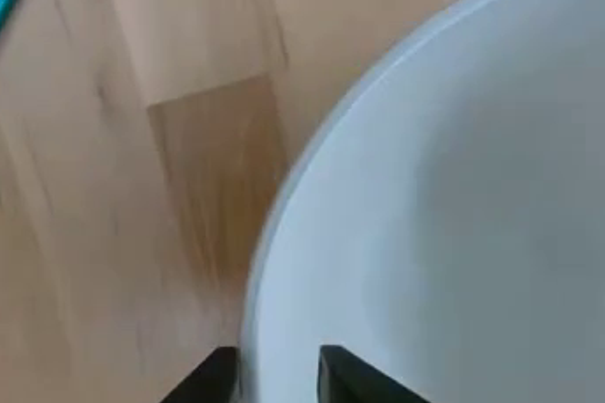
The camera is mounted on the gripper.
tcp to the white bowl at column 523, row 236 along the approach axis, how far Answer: Close to 5.8 cm.
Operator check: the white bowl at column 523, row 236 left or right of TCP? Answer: My answer: right.
